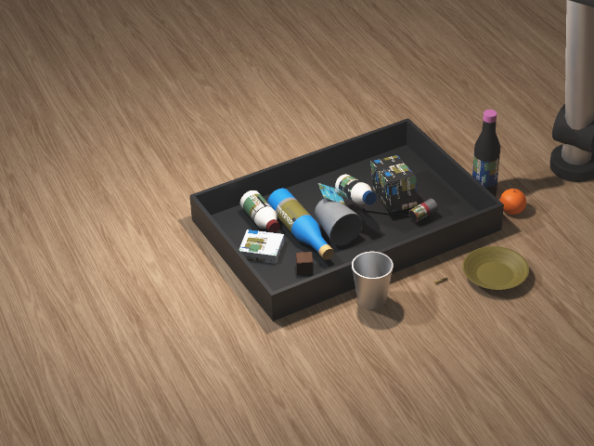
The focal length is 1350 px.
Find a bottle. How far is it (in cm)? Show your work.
Pixel: (487, 153)
Edges: (475, 151), (500, 153)
Size in the image = sqrt((500 - 475)**2 + (153 - 151)**2) = 25 px
Physical size ~ 5.7 cm
Distance = focal length * physical size / size in the image = 1350 * 5.7 / 25 = 307.8 cm
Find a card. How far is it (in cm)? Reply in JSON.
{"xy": [330, 193], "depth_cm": 311.4}
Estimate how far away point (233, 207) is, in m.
3.196
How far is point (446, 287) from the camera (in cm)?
296.5
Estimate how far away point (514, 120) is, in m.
3.450
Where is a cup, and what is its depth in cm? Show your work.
Pixel: (338, 221)
Edges: (319, 202), (355, 238)
Size in the image = sqrt((355 - 319)**2 + (238 - 202)**2) = 51 px
Physical size ~ 11.7 cm
Distance = focal length * physical size / size in the image = 1350 * 11.7 / 51 = 309.7 cm
